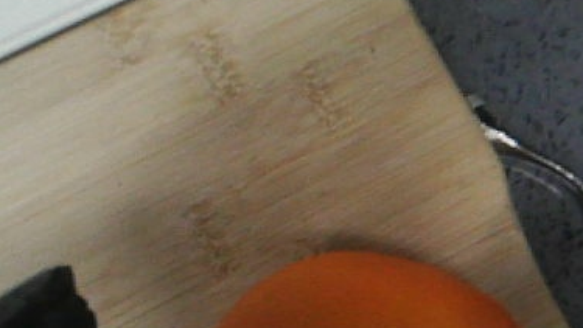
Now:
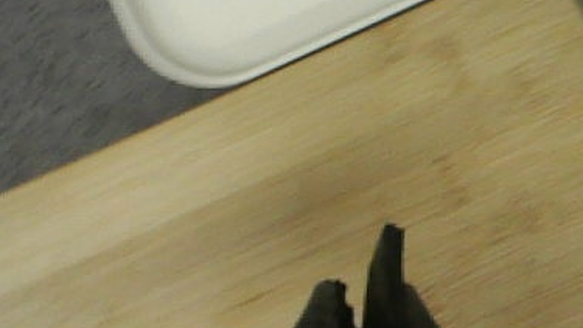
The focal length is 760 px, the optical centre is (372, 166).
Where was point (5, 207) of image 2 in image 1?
out of view
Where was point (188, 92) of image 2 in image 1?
out of view
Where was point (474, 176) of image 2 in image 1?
[250, 226]
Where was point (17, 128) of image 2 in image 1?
out of view
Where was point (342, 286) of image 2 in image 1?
on the gripper
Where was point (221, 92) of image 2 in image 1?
out of view
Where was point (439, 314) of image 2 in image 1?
out of view
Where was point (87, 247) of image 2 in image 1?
out of view
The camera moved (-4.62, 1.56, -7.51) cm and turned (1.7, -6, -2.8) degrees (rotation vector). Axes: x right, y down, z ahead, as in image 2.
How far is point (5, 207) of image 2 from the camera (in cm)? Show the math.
Same point in image 1: out of view, so can't triangulate
Depth ≈ 26.9 cm
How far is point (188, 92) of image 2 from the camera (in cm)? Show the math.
Same point in image 1: out of view, so can't triangulate
Depth ≈ 28.5 cm
